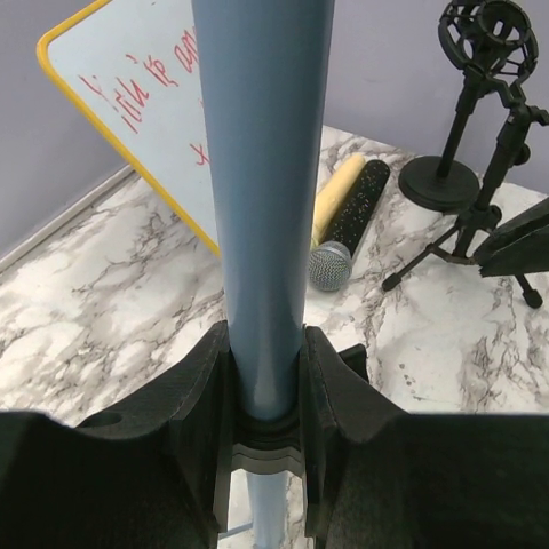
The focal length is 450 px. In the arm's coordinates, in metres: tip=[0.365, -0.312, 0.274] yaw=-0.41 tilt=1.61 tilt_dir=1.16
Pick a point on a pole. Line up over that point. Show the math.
Pole: at (264, 48)
Going straight down, the gripper lands at: (266, 533)
Error right in the image ≈ -0.001 m
Error up in the image ≈ -0.023 m, ignoring height (the point only appears above the landing spot because of the viewpoint)
Image right, in the arm's axes = (cos(yaw), sin(yaw)) = (cos(-0.41), sin(-0.41)) = (0.917, -0.399)
Image up, in the arm's axes = (-sin(yaw), cos(yaw)) = (0.399, 0.917)
Move = error right × image right + error up × image up = -0.001 × (0.917, -0.399) + (-0.023) × (0.399, 0.917) = (-0.010, -0.021) m
Target = tip + move = (0.365, -0.312) + (-0.010, -0.021) = (0.355, -0.333) m
Length of the move = √((-0.010)² + (-0.021)²) = 0.023 m
Lined up to begin with (within 0.02 m)? 0.023 ≥ 0.02, so no
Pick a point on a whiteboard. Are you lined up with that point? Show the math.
Whiteboard: at (121, 57)
Going straight down, the gripper lands at: (266, 533)
Error right in the image ≈ -0.144 m
Error up in the image ≈ 0.339 m
Image right, in the arm's axes = (cos(yaw), sin(yaw)) = (cos(-0.41), sin(-0.41)) = (0.917, -0.399)
Image up, in the arm's axes = (-sin(yaw), cos(yaw)) = (0.399, 0.917)
Move = error right × image right + error up × image up = -0.144 × (0.917, -0.399) + 0.339 × (0.399, 0.917) = (0.003, 0.368) m
Target = tip + move = (0.365, -0.312) + (0.003, 0.368) = (0.368, 0.056) m
Length of the move = √(0.003² + 0.368²) = 0.368 m
Lined up (within 0.02 m)? 0.368 ≥ 0.02, so no
